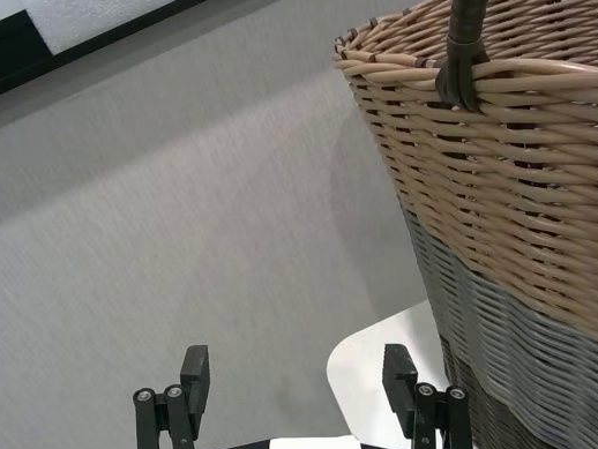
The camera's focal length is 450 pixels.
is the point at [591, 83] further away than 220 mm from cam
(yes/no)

No.

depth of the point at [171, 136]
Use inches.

Estimated at 19.7 in.

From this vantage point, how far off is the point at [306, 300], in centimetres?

I'd estimate 65.0 cm.

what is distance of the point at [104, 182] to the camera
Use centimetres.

Estimated at 49.9 cm.

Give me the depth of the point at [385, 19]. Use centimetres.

It's about 41.4 cm away.

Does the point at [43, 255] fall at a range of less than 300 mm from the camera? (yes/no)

No.

